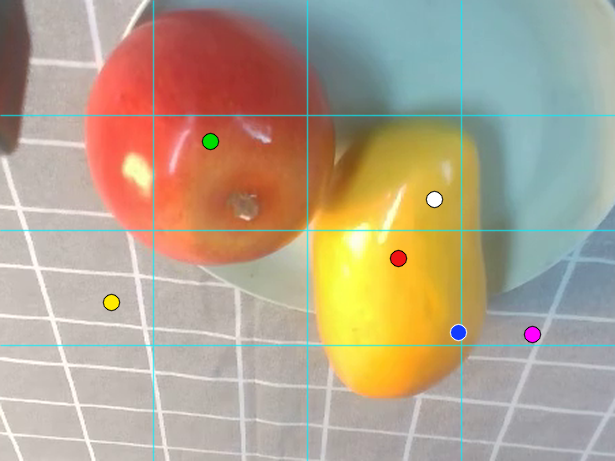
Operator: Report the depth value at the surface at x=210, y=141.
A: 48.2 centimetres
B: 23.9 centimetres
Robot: B
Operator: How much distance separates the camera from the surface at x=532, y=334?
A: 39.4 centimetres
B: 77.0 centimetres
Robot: A
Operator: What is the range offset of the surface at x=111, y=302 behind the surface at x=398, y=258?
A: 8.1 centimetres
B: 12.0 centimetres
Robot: B
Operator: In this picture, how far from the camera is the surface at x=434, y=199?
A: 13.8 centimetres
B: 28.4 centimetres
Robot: B
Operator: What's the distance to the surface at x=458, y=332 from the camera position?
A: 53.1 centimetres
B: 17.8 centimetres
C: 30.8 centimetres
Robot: C
